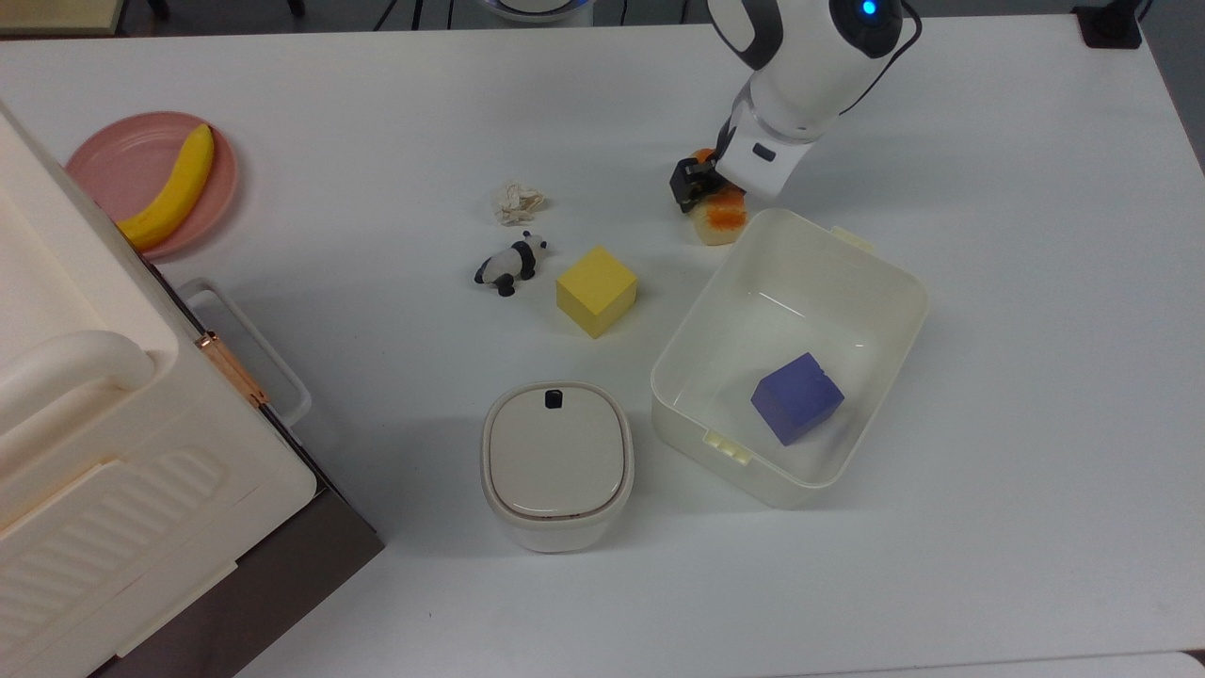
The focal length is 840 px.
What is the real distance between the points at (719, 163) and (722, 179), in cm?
12.1
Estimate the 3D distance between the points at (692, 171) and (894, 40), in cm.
25.7
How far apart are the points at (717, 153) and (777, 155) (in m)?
0.10
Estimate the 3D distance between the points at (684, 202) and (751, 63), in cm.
24.2
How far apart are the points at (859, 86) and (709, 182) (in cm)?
25.1
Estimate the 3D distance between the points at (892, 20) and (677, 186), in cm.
30.8
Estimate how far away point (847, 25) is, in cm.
64.9
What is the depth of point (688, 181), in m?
0.87
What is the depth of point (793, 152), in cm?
77.5
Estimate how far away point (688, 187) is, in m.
0.89
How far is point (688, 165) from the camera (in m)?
0.87
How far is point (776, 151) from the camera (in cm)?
77.3
